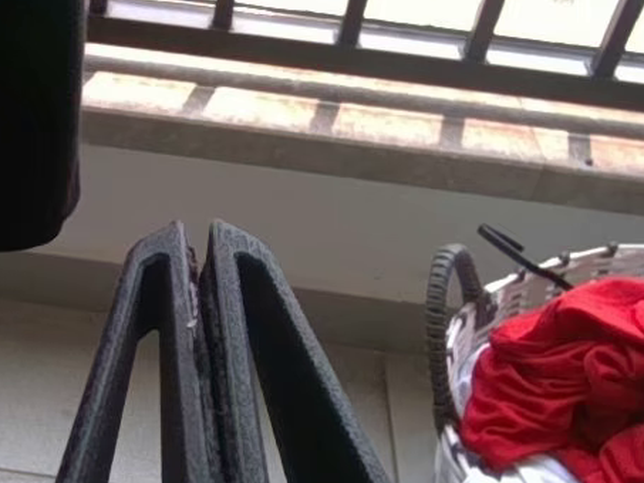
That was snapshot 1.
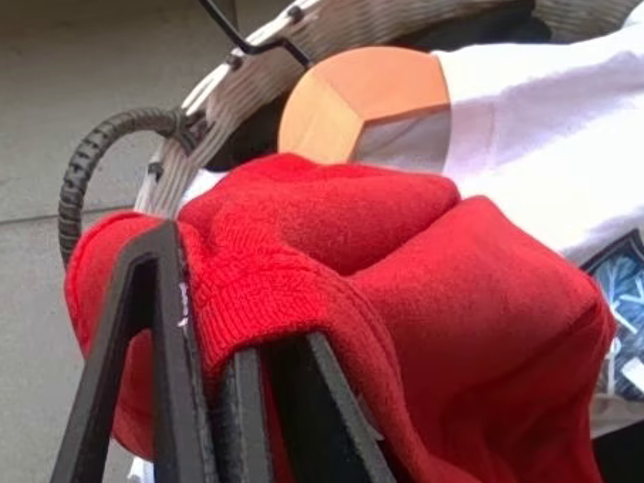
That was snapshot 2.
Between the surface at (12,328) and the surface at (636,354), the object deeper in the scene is the surface at (12,328).
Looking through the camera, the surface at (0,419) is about 0.796 metres away.
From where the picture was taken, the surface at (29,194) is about 0.840 metres away.
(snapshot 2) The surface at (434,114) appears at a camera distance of 0.511 metres.
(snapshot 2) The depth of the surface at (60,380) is 0.799 metres.
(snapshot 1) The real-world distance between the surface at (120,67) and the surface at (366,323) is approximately 0.403 metres.
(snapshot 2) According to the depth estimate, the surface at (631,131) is 0.504 metres from the camera.
